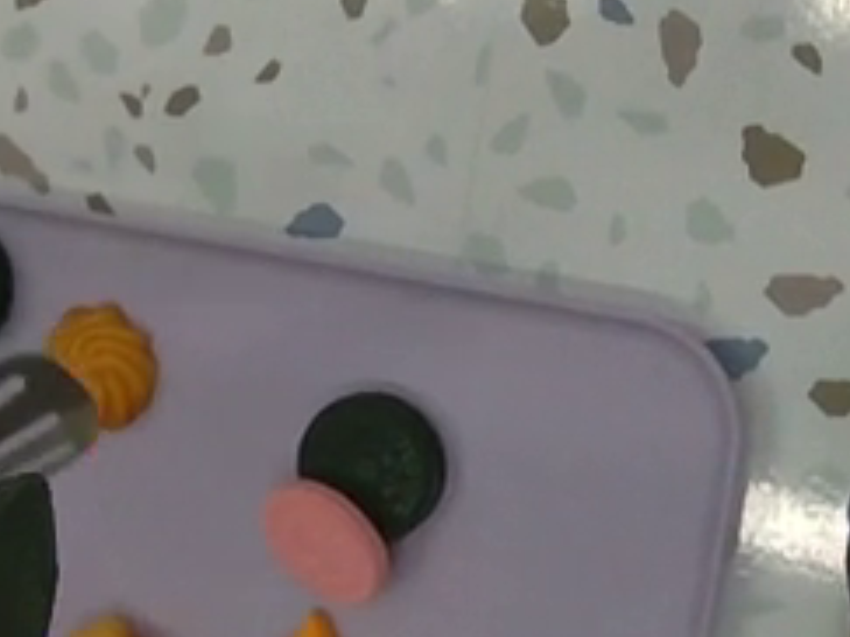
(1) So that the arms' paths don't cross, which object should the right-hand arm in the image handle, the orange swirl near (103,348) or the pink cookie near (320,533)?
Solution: the pink cookie
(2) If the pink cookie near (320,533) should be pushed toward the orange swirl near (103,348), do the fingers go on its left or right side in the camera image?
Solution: right
